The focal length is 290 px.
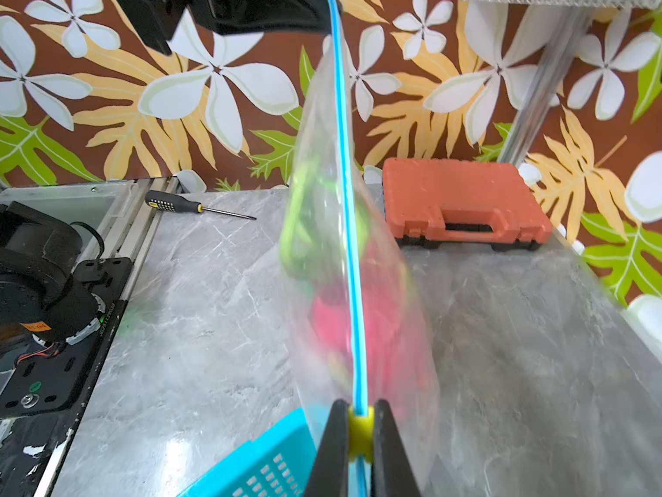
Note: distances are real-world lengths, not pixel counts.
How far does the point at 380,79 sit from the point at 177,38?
324mm

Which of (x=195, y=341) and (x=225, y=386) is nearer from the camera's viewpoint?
(x=225, y=386)

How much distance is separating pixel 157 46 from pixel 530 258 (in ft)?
1.79

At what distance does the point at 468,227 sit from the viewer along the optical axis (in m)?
0.49

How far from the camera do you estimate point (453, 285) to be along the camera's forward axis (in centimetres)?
44.0

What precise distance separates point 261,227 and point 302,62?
0.27m

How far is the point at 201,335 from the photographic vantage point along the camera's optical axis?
0.40 m

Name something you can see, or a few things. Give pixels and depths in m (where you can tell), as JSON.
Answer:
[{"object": "dragon fruit", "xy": [375, 325]}, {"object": "yellow slider", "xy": [361, 435], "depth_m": 0.083}, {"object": "screwdriver", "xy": [185, 207], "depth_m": 0.544}, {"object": "orange case", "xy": [461, 203], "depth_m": 0.478}]

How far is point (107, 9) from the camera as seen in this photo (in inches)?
16.98

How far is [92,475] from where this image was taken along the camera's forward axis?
302 mm

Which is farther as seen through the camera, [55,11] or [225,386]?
[55,11]

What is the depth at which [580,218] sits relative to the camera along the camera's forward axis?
19.73 inches

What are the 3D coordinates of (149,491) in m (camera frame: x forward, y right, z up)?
(0.292, -0.170, -0.214)

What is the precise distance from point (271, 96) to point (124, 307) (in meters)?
0.39

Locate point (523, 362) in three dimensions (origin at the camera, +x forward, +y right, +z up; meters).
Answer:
(0.357, 0.251, -0.138)

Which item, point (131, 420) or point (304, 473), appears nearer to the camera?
point (304, 473)

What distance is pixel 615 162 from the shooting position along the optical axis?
43.1 cm

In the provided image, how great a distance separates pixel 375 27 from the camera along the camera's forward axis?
0.47 meters
